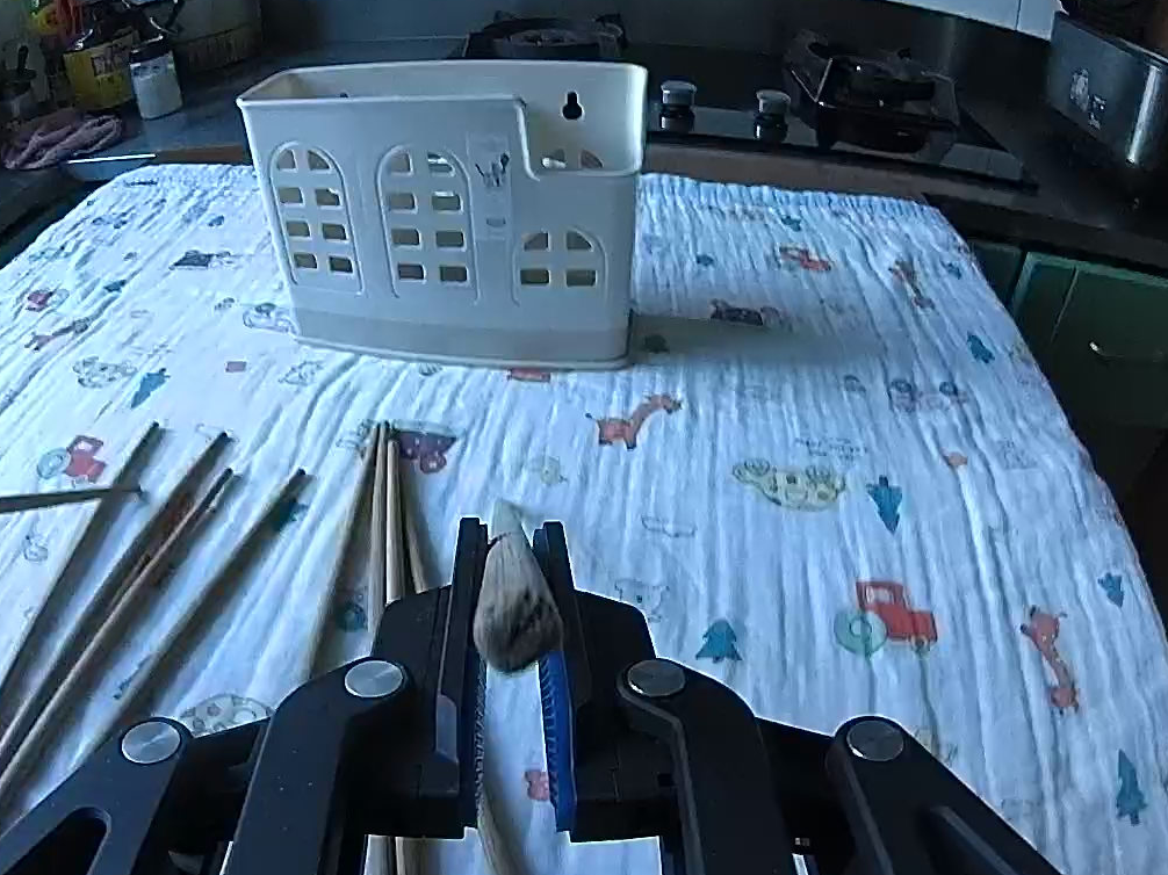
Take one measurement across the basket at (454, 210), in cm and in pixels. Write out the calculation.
Actual span ≈ 15.8 cm
Edges: (434, 360), (443, 61)
Apparent span = √((443 − 434)² + (360 − 61)²) = 299 px
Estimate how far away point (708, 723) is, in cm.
7.1
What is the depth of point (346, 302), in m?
0.38
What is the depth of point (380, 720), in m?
0.07
